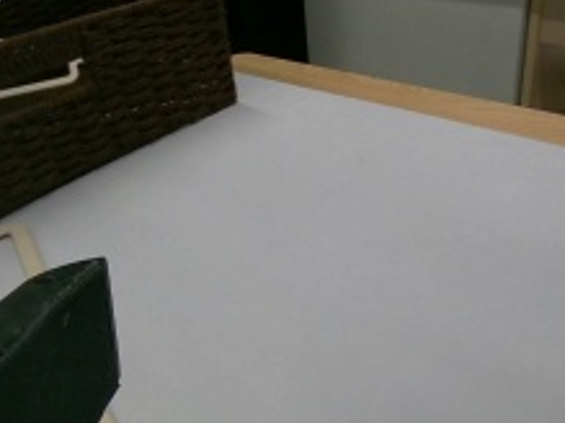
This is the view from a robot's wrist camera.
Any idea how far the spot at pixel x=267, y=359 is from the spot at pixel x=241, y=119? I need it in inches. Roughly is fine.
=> 12 inches.
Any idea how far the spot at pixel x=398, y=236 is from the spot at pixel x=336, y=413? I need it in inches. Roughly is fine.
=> 6 inches.
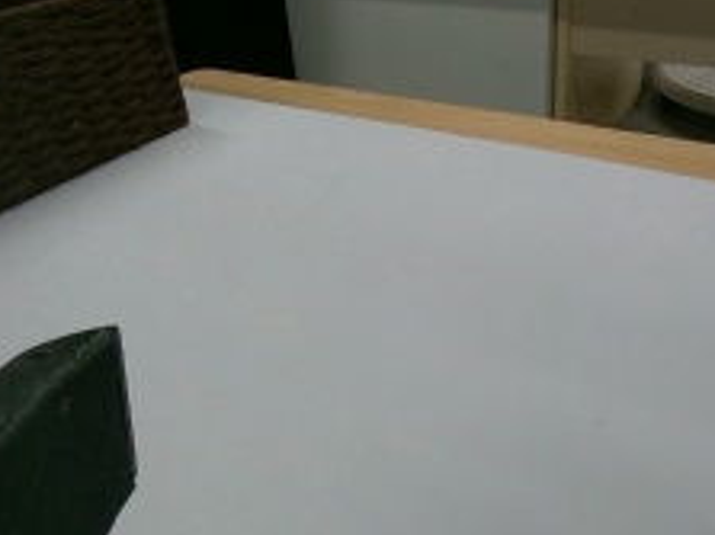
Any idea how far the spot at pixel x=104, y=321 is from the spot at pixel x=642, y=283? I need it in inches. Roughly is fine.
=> 11 inches.
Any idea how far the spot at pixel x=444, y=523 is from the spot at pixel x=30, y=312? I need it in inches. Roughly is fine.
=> 11 inches.
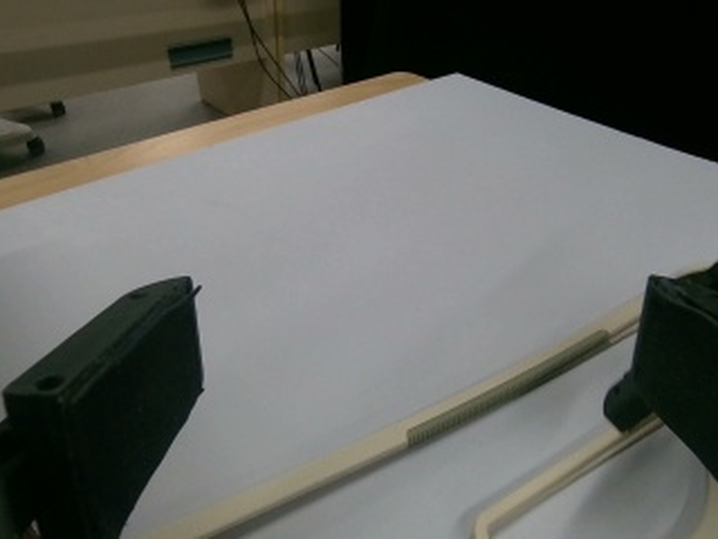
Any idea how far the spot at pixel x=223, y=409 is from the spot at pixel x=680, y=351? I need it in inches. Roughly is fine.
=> 9 inches.
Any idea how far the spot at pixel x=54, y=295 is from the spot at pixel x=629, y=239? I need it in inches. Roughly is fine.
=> 17 inches.
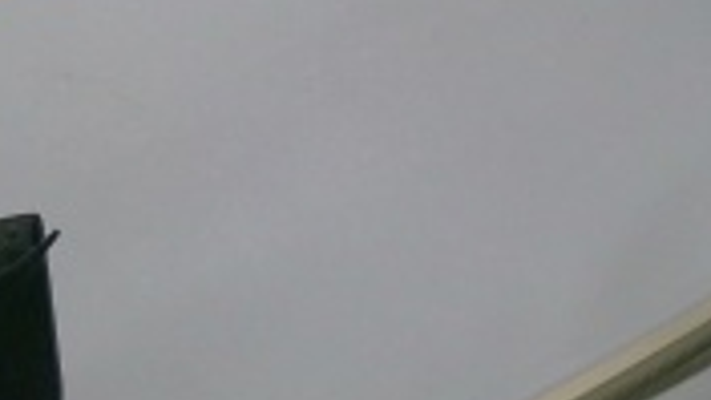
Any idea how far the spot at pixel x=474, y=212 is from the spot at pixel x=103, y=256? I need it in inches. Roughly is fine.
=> 6 inches.
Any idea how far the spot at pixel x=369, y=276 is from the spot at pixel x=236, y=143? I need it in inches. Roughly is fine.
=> 4 inches.
